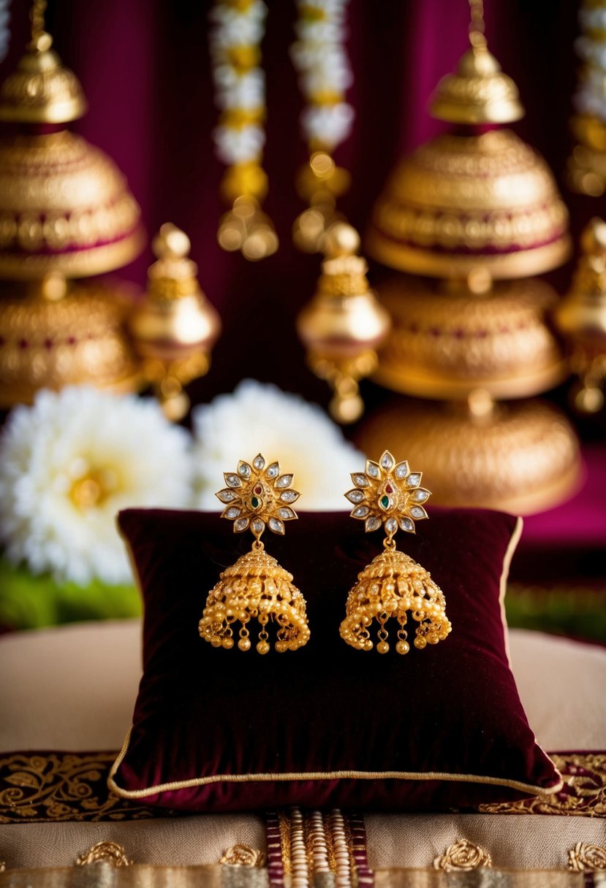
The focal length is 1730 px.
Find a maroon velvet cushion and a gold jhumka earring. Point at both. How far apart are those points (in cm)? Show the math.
Maroon velvet cushion: pixel (327, 679), depth ≈ 65.1 cm
Gold jhumka earring: pixel (392, 566), depth ≈ 65.0 cm
Offset across the image ≈ 5.0 cm
Depth offset = 65.1 − 65.0 = 0.1 cm
Distance = √(offset across the image² + depth offset²) = √(5.0² + 0.1²) = 5.0 cm
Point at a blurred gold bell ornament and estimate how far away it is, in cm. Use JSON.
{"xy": [343, 323], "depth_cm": 91.0}
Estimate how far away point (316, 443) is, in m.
0.868
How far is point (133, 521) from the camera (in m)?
0.711
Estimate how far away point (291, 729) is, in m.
0.643
